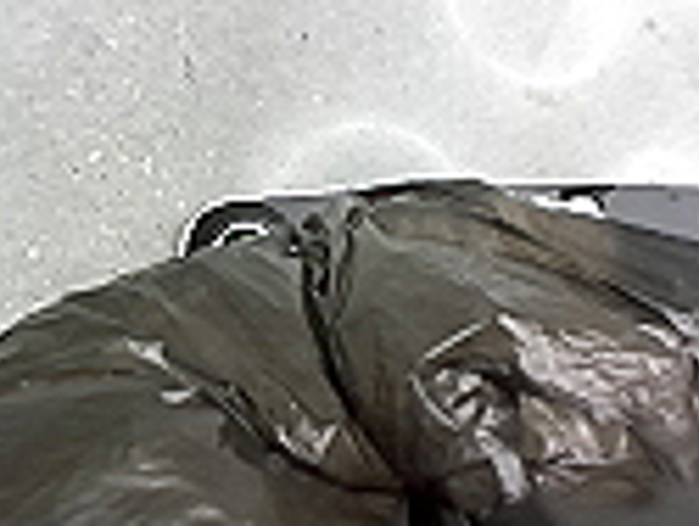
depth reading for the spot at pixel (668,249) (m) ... 0.149
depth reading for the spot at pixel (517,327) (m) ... 0.117
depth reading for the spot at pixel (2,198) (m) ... 0.691
